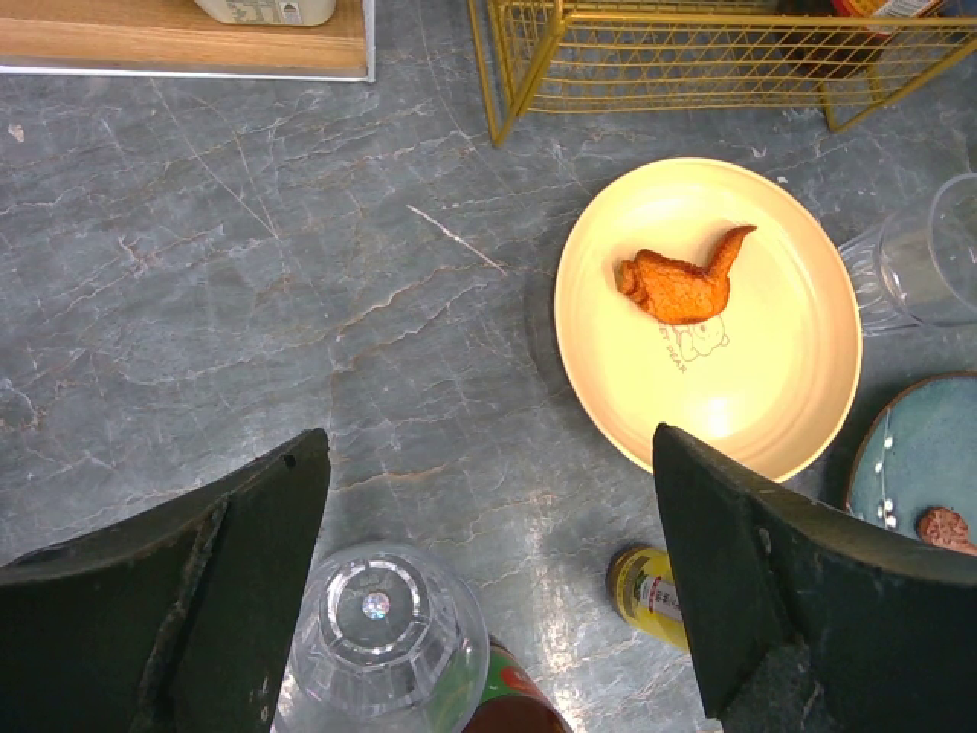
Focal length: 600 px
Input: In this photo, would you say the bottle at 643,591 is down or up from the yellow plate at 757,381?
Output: down
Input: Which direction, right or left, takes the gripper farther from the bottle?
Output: left
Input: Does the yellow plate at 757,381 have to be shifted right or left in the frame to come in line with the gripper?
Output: left
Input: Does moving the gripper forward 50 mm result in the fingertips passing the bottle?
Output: Yes
